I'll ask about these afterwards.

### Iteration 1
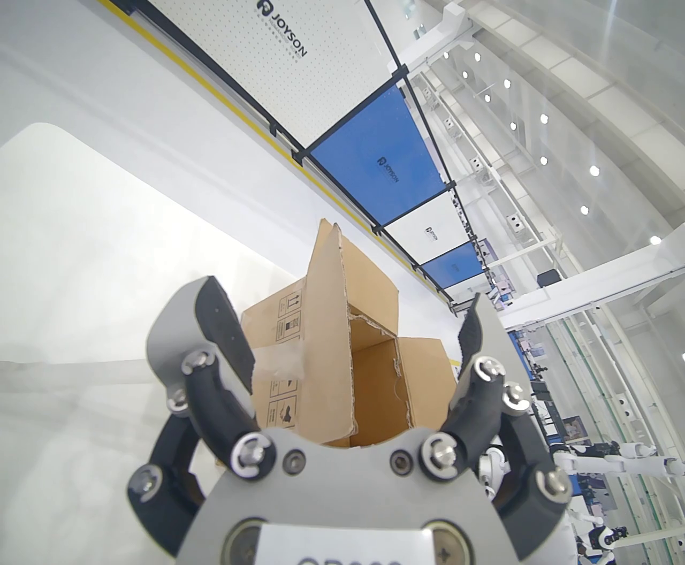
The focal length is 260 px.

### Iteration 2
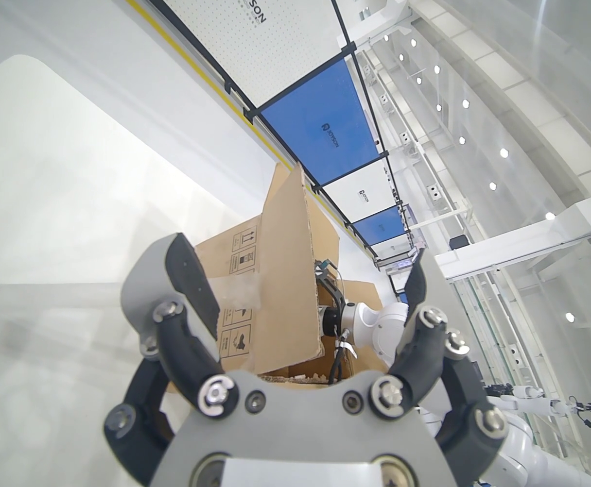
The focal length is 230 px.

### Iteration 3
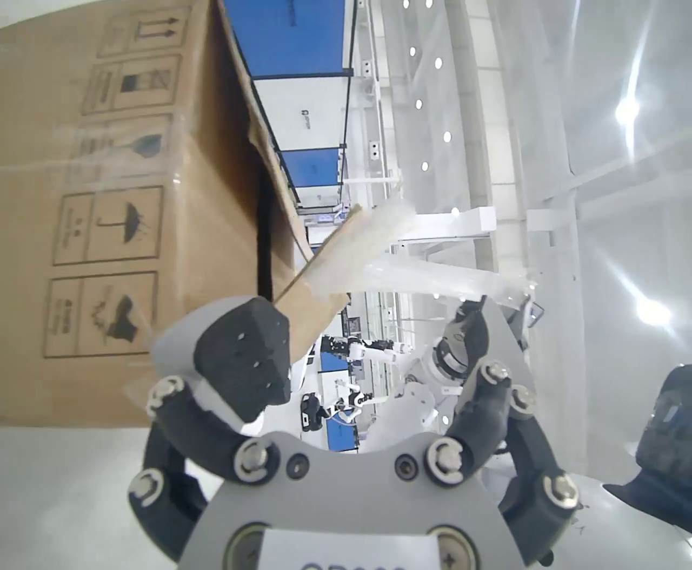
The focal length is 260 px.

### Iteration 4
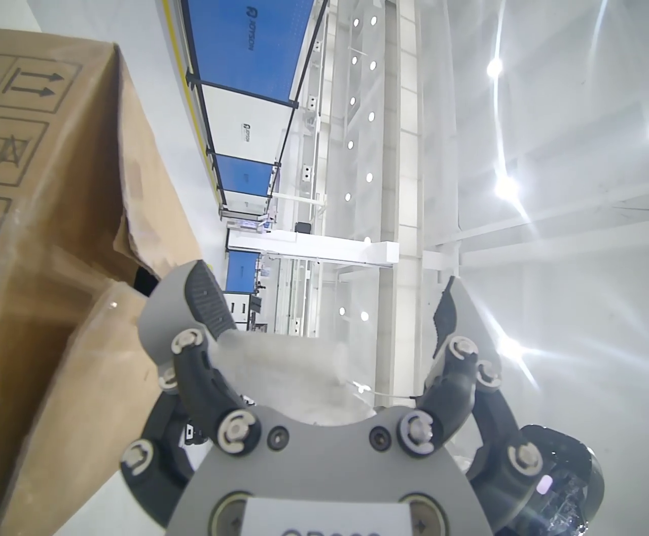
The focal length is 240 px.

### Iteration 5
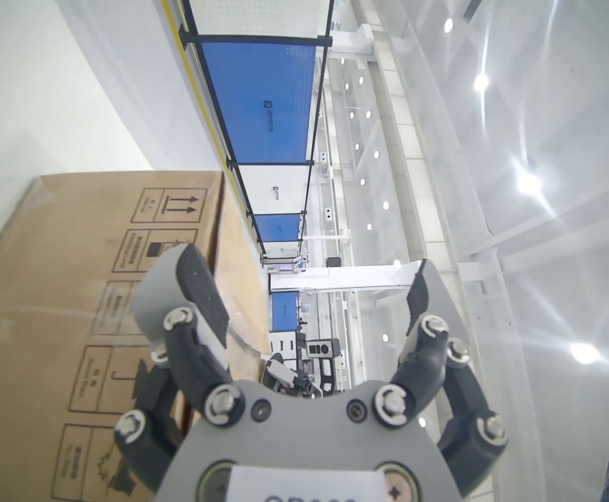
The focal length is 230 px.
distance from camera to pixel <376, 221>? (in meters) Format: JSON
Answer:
{"result_m": 9.18}
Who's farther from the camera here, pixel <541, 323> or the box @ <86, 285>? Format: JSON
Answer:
{"result": "pixel <541, 323>"}
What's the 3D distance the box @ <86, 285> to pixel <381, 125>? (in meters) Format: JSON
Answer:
{"result_m": 11.29}
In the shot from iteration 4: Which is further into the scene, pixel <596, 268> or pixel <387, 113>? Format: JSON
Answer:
{"result": "pixel <387, 113>"}
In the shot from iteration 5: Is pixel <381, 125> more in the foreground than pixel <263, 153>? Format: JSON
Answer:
{"result": false}
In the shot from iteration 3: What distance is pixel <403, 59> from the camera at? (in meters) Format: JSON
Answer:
{"result_m": 7.51}
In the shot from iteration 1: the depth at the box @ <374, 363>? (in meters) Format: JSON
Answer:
{"result_m": 0.58}
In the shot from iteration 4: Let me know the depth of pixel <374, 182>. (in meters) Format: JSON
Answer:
{"result_m": 8.99}
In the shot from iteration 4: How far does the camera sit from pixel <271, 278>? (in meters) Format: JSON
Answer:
{"result_m": 10.19}
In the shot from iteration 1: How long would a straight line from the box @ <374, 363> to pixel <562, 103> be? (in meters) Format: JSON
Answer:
{"result_m": 10.40}
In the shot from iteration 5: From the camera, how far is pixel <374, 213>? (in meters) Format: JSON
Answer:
{"result_m": 9.26}
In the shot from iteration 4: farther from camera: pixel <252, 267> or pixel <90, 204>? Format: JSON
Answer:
{"result": "pixel <252, 267>"}
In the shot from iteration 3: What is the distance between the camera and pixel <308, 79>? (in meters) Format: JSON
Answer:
{"result_m": 2.58}
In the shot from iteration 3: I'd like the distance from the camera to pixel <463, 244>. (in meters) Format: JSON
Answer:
{"result_m": 8.08}
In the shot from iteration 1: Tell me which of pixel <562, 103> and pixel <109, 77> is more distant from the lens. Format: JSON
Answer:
{"result": "pixel <562, 103>"}
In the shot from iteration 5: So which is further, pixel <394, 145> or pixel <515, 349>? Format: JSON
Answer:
{"result": "pixel <394, 145>"}
